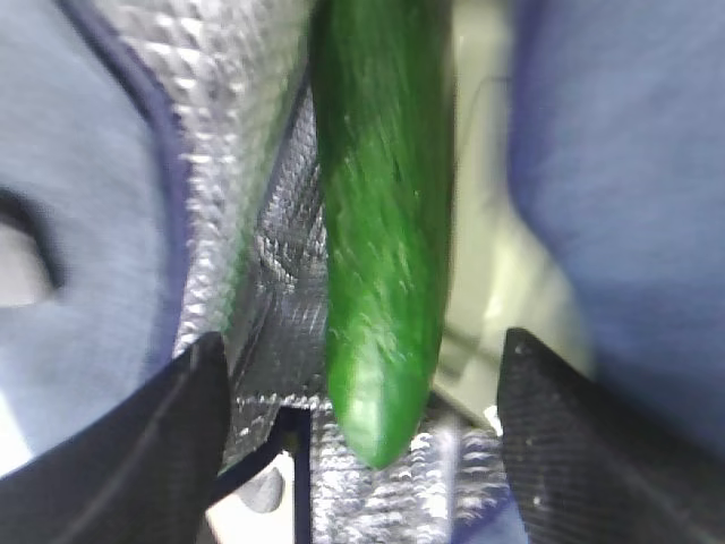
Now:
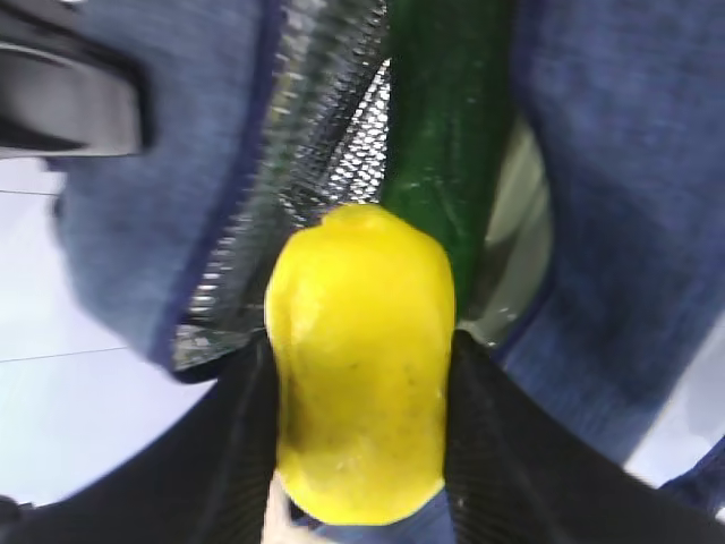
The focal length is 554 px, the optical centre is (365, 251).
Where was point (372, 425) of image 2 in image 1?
out of view
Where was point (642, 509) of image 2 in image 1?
on the gripper
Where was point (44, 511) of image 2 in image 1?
on the gripper
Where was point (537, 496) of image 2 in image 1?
on the gripper
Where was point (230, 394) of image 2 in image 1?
on the gripper
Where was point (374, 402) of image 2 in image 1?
out of view
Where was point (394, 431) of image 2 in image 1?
out of view
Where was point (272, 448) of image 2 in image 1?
on the gripper
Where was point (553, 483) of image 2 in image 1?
on the gripper
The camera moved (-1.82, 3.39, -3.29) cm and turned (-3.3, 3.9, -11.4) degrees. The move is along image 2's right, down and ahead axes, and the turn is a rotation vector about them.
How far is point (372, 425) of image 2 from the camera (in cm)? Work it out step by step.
In image 1: out of view, so can't triangulate
Depth by eye: about 9.9 cm
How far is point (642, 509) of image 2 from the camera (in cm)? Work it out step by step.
In image 1: it moves with the camera, so can't triangulate
Depth by eye: about 6.1 cm
